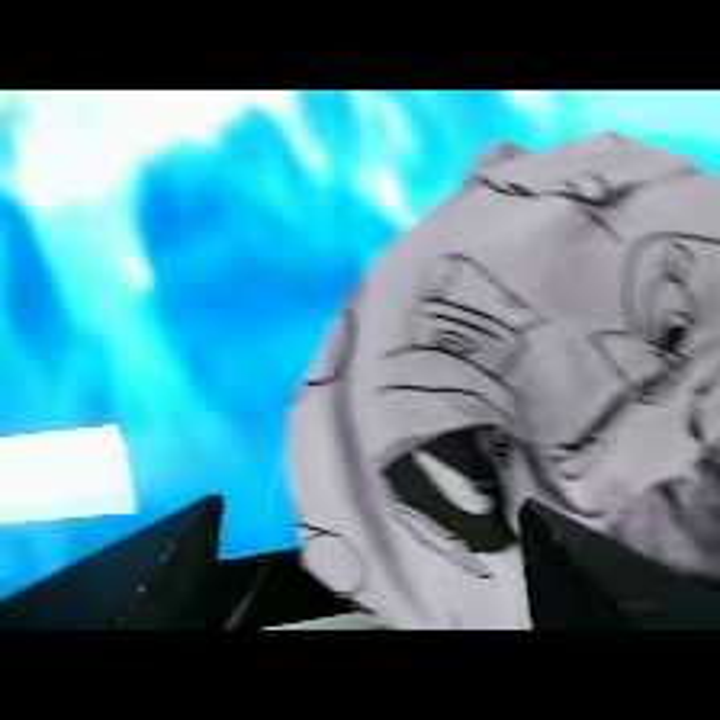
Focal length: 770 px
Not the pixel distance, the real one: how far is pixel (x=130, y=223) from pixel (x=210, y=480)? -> 4.9 in
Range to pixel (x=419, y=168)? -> 13.5 in
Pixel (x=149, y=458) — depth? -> 14.2 in
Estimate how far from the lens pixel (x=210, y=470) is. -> 14.3 in
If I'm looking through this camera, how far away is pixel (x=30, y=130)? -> 13.1 in
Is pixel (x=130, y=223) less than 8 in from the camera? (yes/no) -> no
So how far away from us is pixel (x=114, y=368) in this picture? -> 13.8 in
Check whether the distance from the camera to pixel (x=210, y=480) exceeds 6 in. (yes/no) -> yes
